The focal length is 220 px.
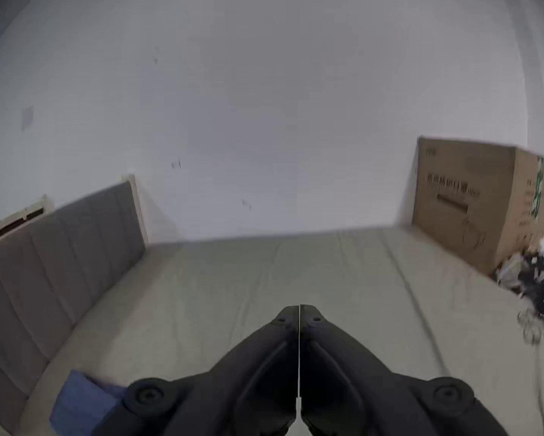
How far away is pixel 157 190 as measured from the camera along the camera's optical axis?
100.3 centimetres

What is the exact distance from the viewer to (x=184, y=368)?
39.1 centimetres

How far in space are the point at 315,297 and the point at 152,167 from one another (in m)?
0.946

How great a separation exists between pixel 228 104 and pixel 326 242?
769 mm

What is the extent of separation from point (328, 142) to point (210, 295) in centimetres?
80.4

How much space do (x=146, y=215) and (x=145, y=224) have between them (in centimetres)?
5.3

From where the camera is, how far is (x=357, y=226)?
1076 mm

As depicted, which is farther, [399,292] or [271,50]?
[271,50]

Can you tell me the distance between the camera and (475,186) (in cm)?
58.7

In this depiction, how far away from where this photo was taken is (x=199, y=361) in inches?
16.28

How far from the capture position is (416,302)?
50.6 centimetres

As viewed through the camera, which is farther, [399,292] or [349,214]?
[349,214]

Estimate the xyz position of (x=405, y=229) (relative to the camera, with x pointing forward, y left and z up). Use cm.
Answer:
(100.6, -70.9, -6.1)

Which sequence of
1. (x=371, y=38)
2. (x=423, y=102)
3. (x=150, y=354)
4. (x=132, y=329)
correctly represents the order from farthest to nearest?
(x=423, y=102)
(x=371, y=38)
(x=132, y=329)
(x=150, y=354)

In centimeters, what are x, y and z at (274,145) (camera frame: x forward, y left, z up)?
(94.4, -0.7, 32.9)

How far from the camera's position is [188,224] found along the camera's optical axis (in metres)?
1.064

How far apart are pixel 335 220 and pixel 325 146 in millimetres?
375

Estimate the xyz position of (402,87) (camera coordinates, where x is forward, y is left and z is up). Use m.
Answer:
(0.830, -0.641, 0.672)

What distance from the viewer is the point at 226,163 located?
3.178 ft

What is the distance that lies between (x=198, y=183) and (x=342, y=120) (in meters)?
0.741

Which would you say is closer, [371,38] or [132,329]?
[132,329]

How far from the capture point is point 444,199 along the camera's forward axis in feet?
2.597

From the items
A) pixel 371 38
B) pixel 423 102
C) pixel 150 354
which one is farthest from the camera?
pixel 423 102
